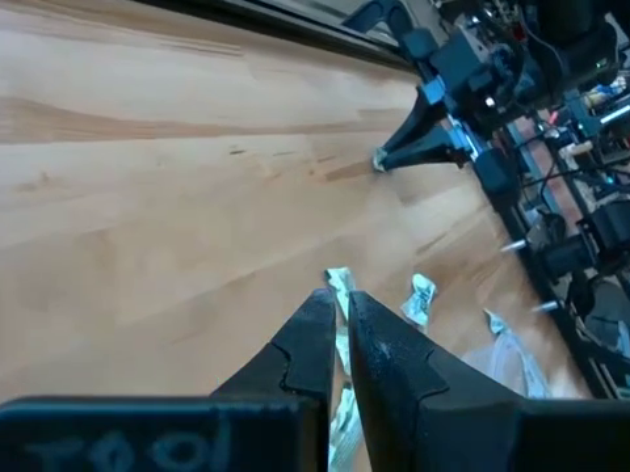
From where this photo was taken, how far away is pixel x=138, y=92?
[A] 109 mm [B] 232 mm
[B] 232 mm
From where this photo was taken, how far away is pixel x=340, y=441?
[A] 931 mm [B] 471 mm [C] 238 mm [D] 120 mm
[C] 238 mm
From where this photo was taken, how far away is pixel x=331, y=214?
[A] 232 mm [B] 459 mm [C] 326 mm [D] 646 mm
[C] 326 mm
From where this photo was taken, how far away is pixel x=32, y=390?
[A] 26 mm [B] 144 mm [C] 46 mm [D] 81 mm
[B] 144 mm
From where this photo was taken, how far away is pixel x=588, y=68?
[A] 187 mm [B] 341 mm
[B] 341 mm
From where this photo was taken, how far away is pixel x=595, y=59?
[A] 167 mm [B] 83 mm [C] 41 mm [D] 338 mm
[D] 338 mm
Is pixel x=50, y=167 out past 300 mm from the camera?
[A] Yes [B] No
[B] No
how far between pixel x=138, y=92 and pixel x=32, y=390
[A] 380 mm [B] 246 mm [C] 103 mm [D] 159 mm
[D] 159 mm
